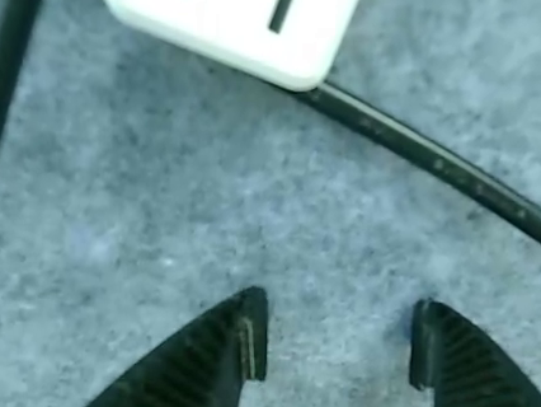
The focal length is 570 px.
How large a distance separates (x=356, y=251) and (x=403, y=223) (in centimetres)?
1.1

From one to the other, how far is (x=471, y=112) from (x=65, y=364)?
0.104 m

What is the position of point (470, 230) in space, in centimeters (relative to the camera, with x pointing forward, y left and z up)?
(11.1, -4.0, -0.5)

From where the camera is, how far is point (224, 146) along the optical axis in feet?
0.354

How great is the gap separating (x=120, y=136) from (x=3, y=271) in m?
0.041

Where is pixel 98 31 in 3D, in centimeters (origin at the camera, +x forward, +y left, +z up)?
(10.0, 2.9, 2.9)

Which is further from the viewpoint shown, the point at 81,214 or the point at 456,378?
the point at 81,214

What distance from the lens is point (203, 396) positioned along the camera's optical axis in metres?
0.092

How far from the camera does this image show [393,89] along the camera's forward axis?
9.9cm

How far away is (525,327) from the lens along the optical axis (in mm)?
119

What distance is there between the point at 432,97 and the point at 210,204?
4.7 centimetres

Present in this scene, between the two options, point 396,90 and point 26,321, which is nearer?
point 396,90

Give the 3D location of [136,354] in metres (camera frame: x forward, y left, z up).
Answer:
(0.132, 0.030, -0.034)

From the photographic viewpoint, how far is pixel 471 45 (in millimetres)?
95

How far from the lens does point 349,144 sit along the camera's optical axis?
10.5 cm

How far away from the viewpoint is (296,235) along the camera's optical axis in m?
0.116

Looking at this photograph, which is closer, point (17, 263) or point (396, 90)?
point (396, 90)

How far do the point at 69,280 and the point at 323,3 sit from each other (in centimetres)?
8.3

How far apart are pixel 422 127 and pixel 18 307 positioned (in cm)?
9.3

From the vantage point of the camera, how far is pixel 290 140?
10.6 centimetres

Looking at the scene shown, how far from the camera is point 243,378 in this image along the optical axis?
0.369 feet
